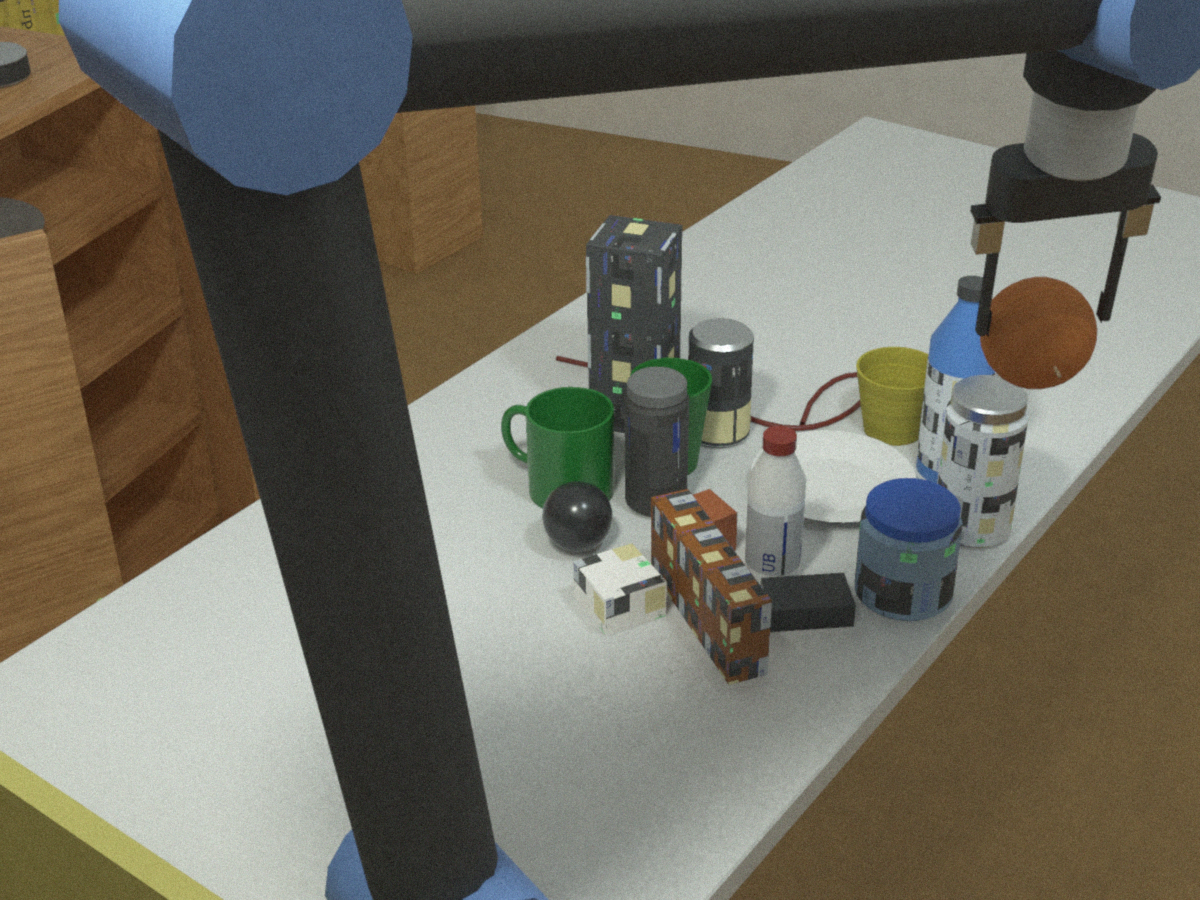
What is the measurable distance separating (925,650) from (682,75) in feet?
2.446

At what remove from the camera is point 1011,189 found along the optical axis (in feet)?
3.505

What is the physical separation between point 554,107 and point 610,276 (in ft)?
9.351

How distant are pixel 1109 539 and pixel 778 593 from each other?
1520mm

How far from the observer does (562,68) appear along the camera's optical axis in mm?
753

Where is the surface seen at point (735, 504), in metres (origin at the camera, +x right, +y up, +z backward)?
(0.134, -0.054, -1.595)

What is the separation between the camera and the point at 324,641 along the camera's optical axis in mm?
860

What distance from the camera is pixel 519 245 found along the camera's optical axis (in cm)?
376.6

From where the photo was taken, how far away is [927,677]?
8.159 feet

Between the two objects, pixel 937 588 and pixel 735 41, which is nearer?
pixel 735 41

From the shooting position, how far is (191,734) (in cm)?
133.0

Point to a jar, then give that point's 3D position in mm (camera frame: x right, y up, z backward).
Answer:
(908,549), at (265, -86, -1392)

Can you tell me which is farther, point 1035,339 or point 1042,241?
point 1042,241

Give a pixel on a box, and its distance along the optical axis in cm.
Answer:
(631,302), 161.7 cm

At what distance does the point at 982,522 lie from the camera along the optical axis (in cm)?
150.6

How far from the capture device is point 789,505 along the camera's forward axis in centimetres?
143.3

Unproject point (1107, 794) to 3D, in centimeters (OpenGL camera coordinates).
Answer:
(71.4, -48.4, -227.5)

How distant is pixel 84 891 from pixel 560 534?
0.564 m

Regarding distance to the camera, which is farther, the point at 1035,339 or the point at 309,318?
the point at 1035,339
